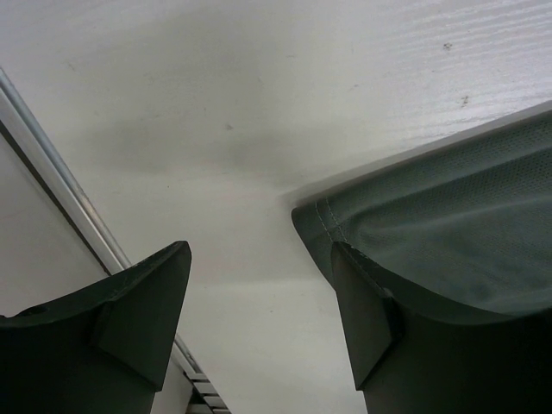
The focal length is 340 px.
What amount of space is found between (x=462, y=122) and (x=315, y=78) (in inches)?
2.67

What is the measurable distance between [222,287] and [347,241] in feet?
0.322

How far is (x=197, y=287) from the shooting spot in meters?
0.240

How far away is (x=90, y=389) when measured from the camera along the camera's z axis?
72 mm

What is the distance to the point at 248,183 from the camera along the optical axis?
18.2cm

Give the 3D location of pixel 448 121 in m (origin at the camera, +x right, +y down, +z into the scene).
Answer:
(0.079, -0.040, 0.147)

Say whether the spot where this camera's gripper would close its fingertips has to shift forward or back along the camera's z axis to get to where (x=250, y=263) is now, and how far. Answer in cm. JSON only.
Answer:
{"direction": "forward", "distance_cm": 6.8}

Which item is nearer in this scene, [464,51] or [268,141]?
[464,51]

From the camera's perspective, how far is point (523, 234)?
0.168 m

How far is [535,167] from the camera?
146 mm

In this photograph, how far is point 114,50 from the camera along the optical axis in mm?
151

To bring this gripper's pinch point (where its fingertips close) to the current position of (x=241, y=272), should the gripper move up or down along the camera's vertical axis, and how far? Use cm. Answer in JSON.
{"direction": "down", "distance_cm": 2.3}

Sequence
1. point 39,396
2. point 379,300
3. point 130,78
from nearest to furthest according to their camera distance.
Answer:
point 39,396, point 379,300, point 130,78

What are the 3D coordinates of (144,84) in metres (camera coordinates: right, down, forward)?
(-0.059, -0.060, 0.158)

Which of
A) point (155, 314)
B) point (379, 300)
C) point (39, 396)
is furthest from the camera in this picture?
point (155, 314)

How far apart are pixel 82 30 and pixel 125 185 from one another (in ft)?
0.264

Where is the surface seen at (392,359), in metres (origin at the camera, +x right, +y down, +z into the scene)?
(0.028, 0.033, 0.076)

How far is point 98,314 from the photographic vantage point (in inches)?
2.90

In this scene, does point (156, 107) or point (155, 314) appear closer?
point (155, 314)

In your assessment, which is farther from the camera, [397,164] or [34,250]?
[34,250]

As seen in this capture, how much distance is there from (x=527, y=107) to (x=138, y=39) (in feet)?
0.554

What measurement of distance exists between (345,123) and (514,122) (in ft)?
0.235

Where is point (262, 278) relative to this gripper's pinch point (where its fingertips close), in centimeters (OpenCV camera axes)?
(0.0, 2.8, 7.5)

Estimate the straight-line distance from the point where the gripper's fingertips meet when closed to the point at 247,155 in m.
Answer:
0.051

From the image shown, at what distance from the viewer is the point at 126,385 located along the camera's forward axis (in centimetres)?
8.7

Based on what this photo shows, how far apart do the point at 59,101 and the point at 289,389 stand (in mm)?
288

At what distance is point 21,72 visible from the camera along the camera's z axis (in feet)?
0.536
